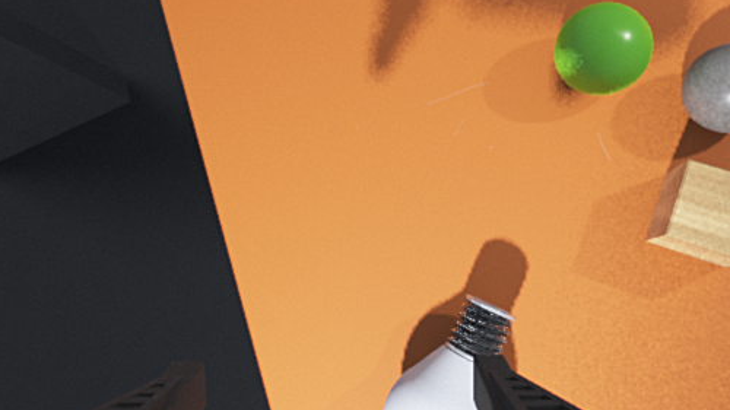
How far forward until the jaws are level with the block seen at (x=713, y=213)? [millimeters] ~89 millimeters
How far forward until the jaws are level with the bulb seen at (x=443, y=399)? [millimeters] ~77 millimeters
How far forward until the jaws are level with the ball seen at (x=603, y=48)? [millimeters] ~114 millimeters
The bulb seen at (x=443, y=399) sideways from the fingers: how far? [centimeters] 3.9 centimeters to the right
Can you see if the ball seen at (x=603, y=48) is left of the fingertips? no
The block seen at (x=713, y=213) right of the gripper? yes
